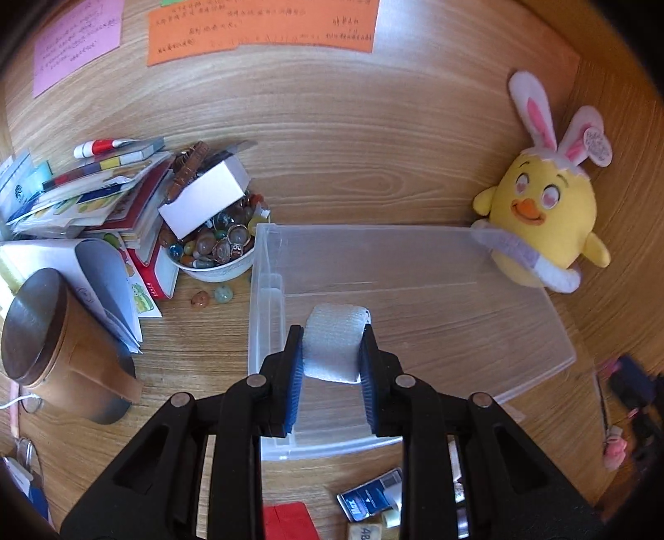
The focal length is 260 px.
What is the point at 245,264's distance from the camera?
0.703 ft

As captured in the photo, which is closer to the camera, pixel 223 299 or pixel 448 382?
pixel 448 382

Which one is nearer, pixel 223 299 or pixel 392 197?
pixel 223 299

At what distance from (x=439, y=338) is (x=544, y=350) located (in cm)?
15.8

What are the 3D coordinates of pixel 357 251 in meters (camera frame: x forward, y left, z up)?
(0.223, -0.022, 0.016)

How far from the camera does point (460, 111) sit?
0.224m

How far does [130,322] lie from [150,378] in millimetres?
54

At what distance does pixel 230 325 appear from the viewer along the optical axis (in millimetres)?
217

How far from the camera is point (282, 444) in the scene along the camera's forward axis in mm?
98

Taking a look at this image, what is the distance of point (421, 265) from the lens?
9.85 inches

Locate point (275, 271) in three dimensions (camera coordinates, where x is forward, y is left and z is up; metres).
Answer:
(0.230, 0.052, -0.002)

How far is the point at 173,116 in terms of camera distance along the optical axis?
177 millimetres

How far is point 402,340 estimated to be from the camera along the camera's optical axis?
0.726 feet

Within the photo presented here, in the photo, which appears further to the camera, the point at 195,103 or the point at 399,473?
the point at 195,103

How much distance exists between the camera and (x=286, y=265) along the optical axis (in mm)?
227

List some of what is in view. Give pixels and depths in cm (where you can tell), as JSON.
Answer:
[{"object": "clear bin", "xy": [535, 357]}, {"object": "white roll", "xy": [334, 347], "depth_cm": 10.6}]

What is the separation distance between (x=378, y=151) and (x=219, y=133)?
16.8 cm

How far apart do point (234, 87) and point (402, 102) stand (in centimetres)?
16.5
